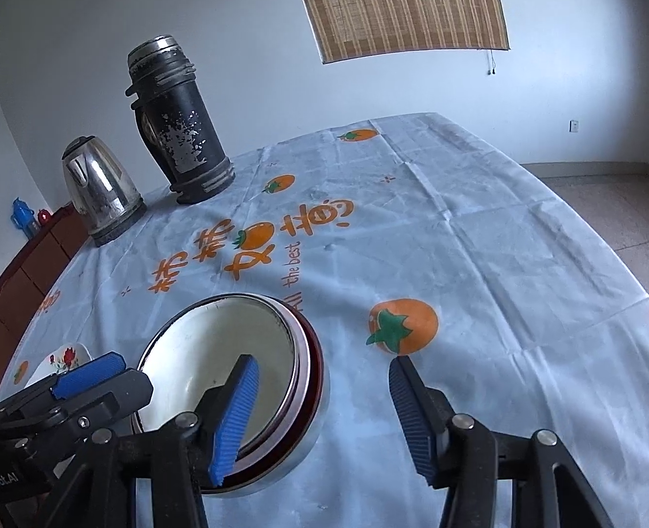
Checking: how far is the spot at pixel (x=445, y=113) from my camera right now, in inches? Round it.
It's about 62 inches away.

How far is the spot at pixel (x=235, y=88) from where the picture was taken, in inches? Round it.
Around 58 inches.

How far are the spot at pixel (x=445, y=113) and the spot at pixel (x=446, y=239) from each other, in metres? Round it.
~1.69 metres

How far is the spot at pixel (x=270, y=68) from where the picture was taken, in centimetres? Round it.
142 centimetres or so.

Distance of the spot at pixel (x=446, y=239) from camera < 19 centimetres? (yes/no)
No

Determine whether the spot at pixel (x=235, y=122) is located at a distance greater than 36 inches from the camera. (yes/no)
Yes

